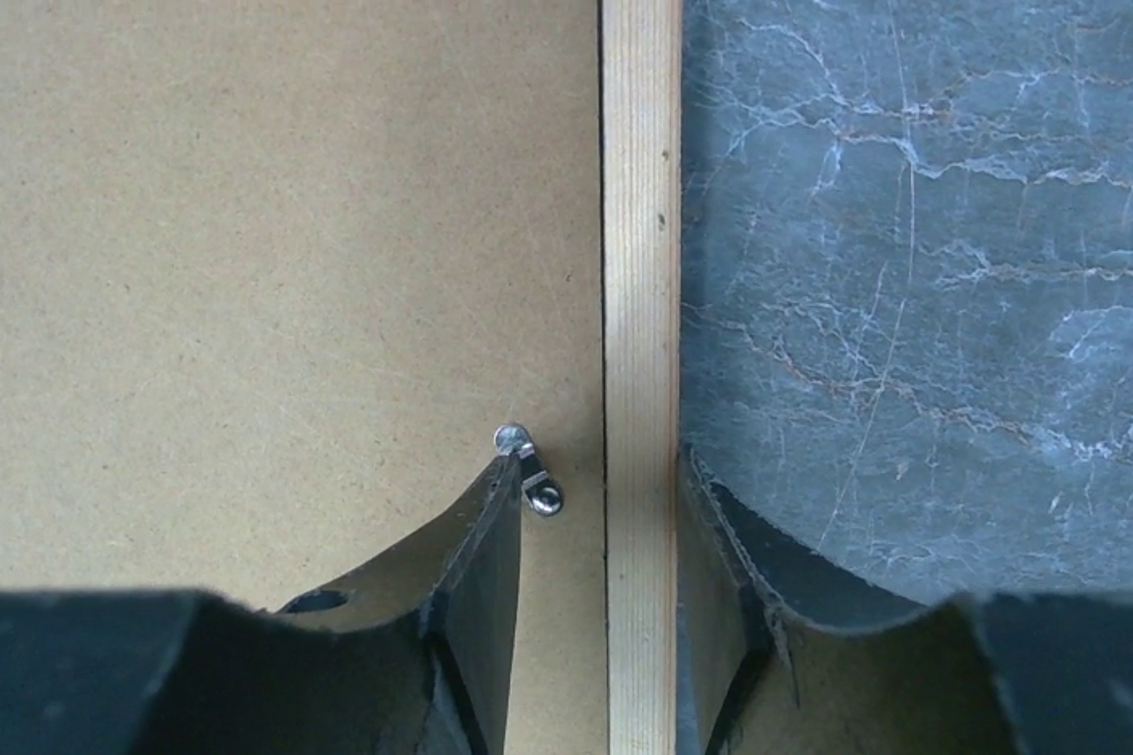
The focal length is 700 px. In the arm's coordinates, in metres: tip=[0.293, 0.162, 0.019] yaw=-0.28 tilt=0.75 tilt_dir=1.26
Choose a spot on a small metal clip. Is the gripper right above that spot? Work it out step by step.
Small metal clip: pixel (543, 491)
Where the gripper would land: (600, 462)
Offset right in the image: about -0.014 m
Offset up in the image: about -0.008 m
Image right, in the arm's axes = (cos(yaw), sin(yaw)) = (cos(-0.28), sin(-0.28)) = (0.961, -0.276)
Image up, in the arm's axes = (-sin(yaw), cos(yaw)) = (0.276, 0.961)
Move = offset right * image right + offset up * image up = -0.014 * (0.961, -0.276) + (-0.008) * (0.276, 0.961) = (-0.016, -0.004) m
New position = tip + move = (0.293, 0.162) + (-0.016, -0.004) = (0.277, 0.158) m
Length of the move = sqrt((-0.016)^2 + (-0.004)^2) = 0.016 m
Lined up (within 0.02 m)? 0.016 < 0.02, so yes
